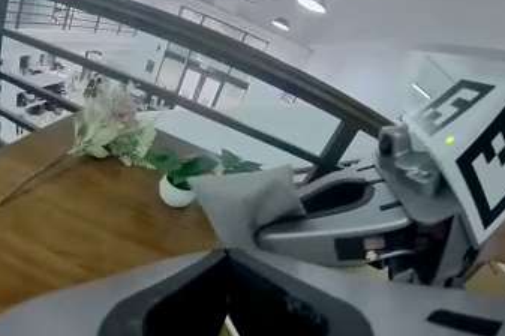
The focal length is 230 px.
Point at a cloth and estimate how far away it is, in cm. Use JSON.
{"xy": [237, 206], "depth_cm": 15.1}
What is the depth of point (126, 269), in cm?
23.6
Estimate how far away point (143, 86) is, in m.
0.700
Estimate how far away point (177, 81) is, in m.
0.728
